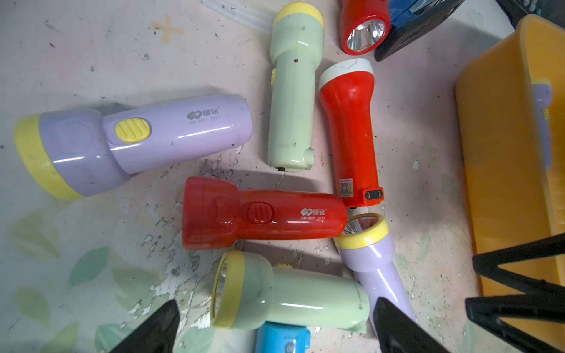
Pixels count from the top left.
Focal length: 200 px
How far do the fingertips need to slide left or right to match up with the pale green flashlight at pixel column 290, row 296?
0.9 cm right
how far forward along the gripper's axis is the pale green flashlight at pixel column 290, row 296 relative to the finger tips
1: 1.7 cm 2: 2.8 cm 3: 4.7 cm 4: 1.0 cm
2
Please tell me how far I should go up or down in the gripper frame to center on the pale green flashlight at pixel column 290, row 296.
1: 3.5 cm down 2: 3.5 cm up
1
